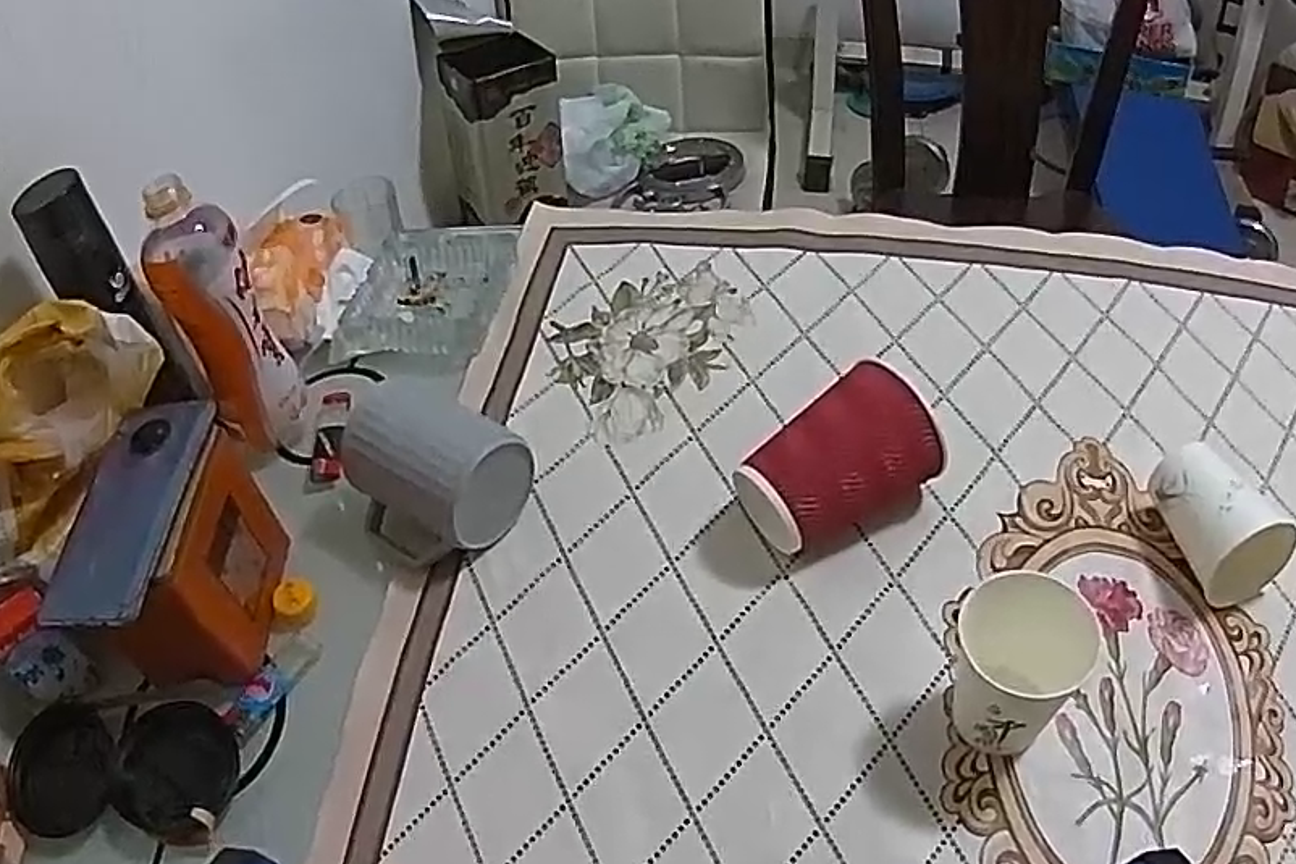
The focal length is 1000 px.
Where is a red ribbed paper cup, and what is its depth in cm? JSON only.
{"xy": [842, 452], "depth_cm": 57.5}
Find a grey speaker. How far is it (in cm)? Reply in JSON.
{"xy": [438, 477], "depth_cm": 57.7}
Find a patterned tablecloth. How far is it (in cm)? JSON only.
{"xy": [656, 845], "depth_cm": 51.5}
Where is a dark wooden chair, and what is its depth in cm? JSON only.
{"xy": [1004, 21], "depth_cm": 117.1}
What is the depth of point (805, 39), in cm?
228.9
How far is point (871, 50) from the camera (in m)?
1.229
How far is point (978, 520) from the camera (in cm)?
62.4
